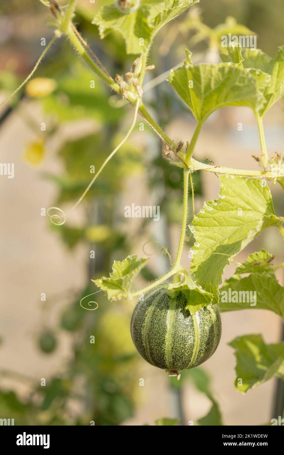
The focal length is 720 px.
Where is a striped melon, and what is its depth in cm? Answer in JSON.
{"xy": [174, 331], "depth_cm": 65.5}
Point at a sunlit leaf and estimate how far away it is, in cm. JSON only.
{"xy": [121, 277], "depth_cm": 60.5}
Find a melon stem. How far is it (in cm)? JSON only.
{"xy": [184, 217], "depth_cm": 63.5}
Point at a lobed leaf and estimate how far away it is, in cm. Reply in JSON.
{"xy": [214, 87], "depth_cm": 59.0}
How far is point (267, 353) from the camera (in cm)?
78.7
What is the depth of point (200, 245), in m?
0.64
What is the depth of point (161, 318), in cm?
65.2
